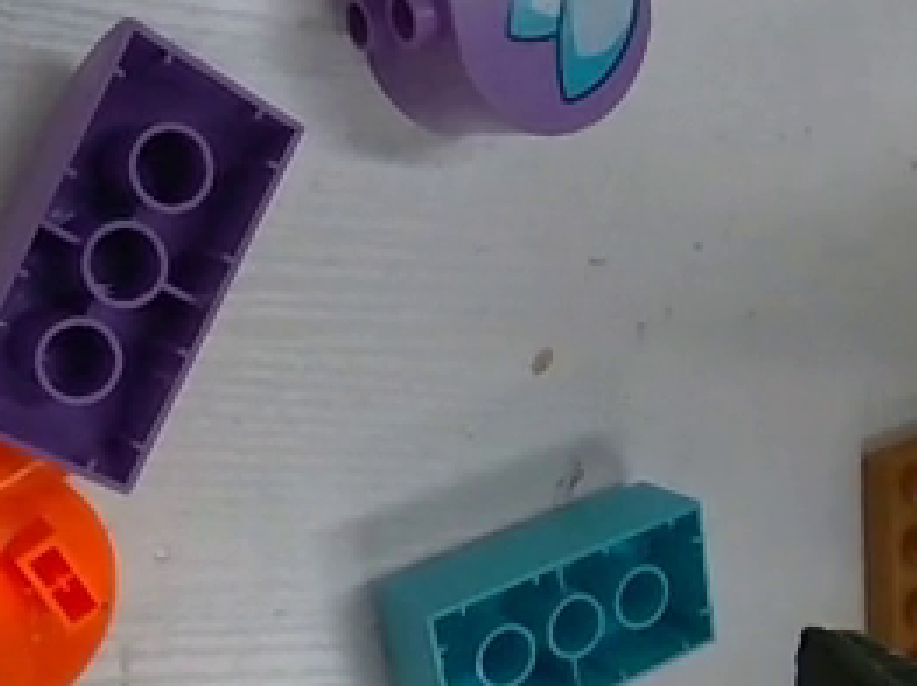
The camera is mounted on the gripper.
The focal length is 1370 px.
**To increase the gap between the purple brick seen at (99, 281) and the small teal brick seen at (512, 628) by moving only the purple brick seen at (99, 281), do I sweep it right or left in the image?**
left

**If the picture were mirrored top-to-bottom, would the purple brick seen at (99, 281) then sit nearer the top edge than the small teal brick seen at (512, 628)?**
no

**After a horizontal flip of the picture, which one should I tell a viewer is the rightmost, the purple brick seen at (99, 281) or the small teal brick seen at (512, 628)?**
the purple brick

